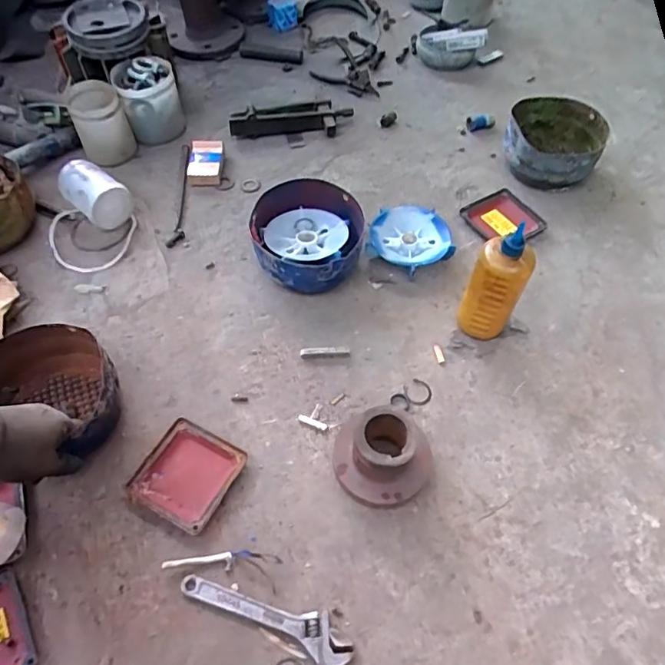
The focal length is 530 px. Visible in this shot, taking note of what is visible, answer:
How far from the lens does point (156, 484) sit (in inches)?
25.67

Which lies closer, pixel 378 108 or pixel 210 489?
pixel 210 489

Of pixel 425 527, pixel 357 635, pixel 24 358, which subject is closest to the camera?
pixel 357 635

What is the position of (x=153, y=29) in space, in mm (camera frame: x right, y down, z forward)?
(-353, -596, 1039)

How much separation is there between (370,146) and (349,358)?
47.4 cm

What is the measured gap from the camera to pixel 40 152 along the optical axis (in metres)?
1.020

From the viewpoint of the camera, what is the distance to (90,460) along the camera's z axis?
2.203 feet

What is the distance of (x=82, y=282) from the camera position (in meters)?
0.846

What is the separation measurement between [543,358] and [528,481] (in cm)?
19.0

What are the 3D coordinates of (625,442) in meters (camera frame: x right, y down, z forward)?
(0.383, 0.144, 0.691)

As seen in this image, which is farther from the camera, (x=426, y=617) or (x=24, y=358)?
(x=24, y=358)

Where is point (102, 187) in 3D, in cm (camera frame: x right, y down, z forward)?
(-39.0, -24.5, 89.4)

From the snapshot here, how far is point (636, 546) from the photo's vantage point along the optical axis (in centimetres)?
61.5

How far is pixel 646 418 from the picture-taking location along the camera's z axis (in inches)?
28.00

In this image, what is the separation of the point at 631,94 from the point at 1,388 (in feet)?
4.380

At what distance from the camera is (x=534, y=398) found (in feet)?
2.375

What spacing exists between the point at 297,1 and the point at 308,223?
67.0 cm

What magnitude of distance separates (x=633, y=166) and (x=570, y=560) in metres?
0.775

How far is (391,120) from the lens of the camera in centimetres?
106.5

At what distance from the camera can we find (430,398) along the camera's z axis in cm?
72.7

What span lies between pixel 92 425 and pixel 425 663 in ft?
1.483

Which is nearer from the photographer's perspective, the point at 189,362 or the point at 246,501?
the point at 246,501

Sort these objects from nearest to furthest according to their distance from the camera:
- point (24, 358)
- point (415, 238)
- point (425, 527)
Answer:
point (425, 527) < point (24, 358) < point (415, 238)
